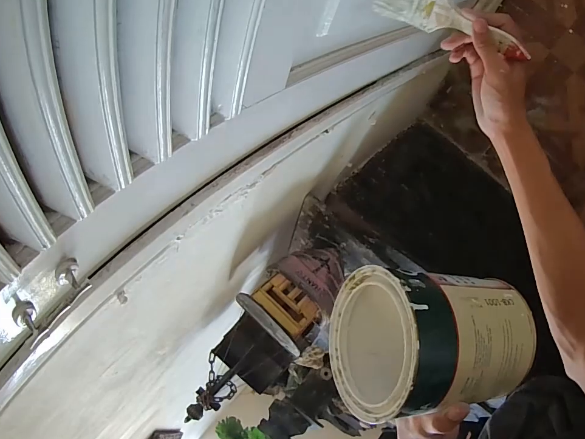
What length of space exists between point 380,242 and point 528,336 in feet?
2.070

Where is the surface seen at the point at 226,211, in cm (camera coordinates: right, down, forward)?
(-9.5, -1.1, 53.1)

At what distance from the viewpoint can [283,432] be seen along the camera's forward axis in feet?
5.414

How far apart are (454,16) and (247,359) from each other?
74.6 cm

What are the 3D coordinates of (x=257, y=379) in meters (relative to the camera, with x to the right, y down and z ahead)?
(-0.096, 0.357, 0.796)

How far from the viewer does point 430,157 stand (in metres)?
1.055

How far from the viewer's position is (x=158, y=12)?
0.209 metres

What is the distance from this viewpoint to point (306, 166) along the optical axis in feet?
2.202

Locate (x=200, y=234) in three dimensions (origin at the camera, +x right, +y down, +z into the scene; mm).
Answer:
(-130, 20, 512)

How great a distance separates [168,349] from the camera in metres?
0.707

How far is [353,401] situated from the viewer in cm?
25.0

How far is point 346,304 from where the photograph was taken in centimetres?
28.4

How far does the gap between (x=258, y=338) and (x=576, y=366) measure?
0.641m

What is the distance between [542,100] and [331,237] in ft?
2.302

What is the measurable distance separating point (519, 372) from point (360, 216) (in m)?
0.712

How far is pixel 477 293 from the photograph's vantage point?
0.238 metres

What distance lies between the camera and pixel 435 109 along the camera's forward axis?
1.120 meters
